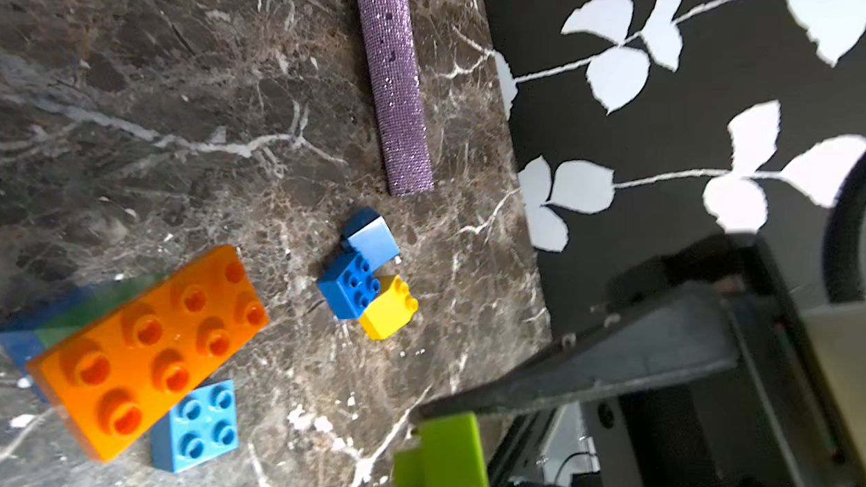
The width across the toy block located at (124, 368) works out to 3.1 centimetres.
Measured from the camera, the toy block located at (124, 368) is 13.2 centimetres away.
